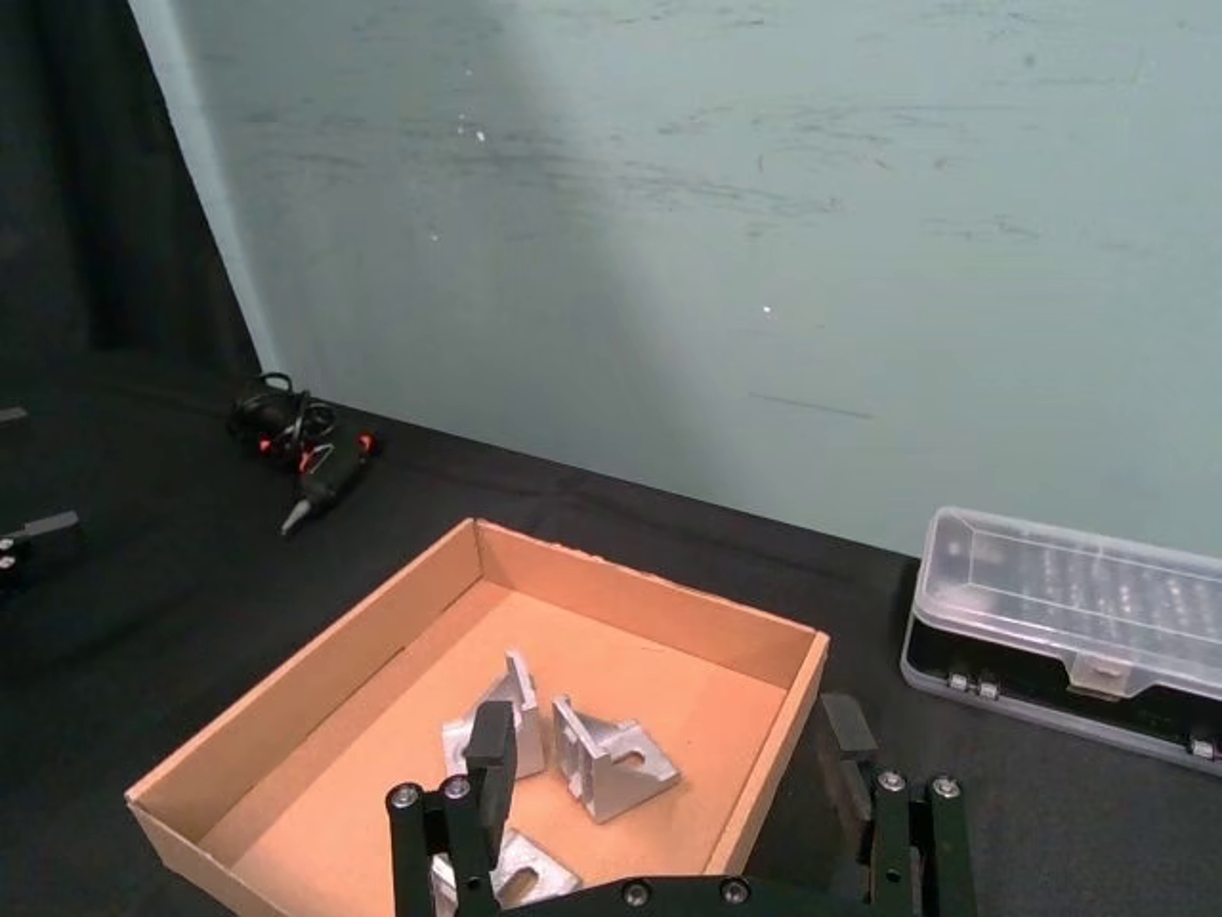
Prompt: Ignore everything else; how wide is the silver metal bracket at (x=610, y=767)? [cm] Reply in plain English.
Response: The silver metal bracket at (x=610, y=767) measures 5.4 cm across.

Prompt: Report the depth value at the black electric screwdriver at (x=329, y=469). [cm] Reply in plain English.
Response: The range from the camera to the black electric screwdriver at (x=329, y=469) is 49.9 cm.

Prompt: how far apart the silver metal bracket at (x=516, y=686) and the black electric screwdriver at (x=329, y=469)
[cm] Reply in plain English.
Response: The distance from the silver metal bracket at (x=516, y=686) to the black electric screwdriver at (x=329, y=469) is 25.0 cm.

